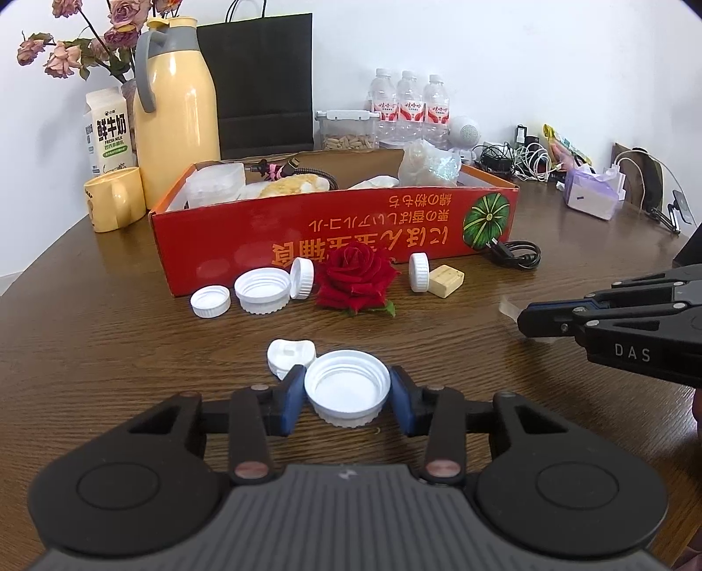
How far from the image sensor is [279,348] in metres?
0.179

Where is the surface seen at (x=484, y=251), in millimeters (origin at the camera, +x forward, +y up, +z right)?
(310, 42, 137)

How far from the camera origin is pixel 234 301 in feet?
0.772

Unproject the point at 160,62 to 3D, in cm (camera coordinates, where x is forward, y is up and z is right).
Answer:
(32.6, 33.4, -27.2)

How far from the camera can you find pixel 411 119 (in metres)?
0.631

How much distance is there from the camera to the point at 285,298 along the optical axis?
228 millimetres

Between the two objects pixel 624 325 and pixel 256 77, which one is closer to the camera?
pixel 624 325

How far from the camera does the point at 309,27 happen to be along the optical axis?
17.22 inches

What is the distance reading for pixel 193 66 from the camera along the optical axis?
359 millimetres

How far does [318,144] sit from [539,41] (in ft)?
2.363

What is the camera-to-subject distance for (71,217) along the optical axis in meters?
0.594

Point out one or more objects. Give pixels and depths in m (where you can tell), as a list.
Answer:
- coiled black cable (515,254)
- brown table (109,352): 0.182 m
- yellow thermos (176,110): 0.366 m
- small white lid (290,352): 0.178 m
- red cardboard box (334,233): 0.249 m
- cork block (445,279): 0.243 m

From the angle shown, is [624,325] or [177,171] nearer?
[624,325]

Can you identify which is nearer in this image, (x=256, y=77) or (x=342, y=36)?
(x=256, y=77)

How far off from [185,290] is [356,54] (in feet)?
2.090

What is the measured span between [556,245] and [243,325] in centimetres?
36.3

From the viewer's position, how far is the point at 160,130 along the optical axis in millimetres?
371

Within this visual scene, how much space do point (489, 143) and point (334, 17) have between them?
47.2 centimetres
